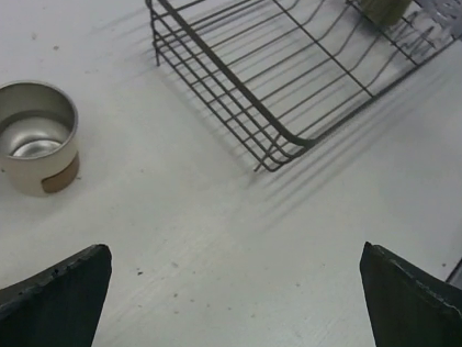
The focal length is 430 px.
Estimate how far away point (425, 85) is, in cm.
61.9
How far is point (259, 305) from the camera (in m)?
0.414
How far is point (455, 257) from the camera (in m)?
0.504
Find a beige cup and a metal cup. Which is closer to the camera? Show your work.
Beige cup: pixel (385, 1), depth ≈ 57.9 cm
Metal cup: pixel (24, 119), depth ≈ 37.6 cm
Depths: 37.6 < 57.9
Answer: metal cup
